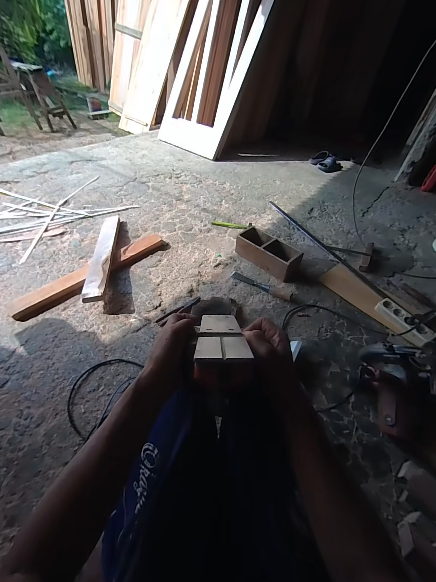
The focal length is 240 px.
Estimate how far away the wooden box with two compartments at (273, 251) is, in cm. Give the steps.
Edges: (236, 235), (297, 272)
True size: about 33.1 cm
Apparent size = sqrt((297 - 236)^2 + (272 - 235)^2) = 71 px
Distance = focal length * true size / apparent size = 240 * 33.1 / 71 = 111.9 cm
